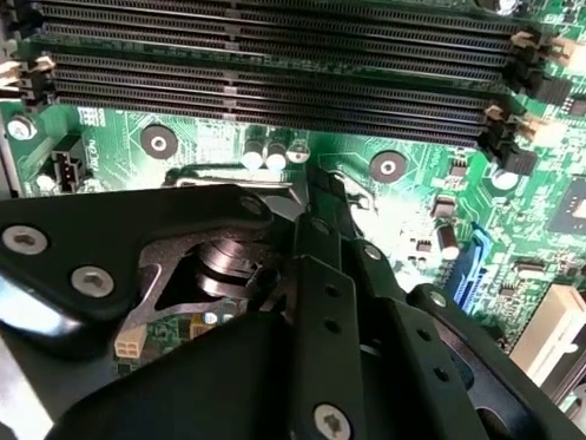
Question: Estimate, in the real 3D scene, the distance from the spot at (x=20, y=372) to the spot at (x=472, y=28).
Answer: My estimate is 12.7 cm.

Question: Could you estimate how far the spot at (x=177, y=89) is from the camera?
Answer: It's about 13.4 cm away.

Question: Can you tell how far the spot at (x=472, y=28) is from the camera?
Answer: Approximately 12.4 cm.

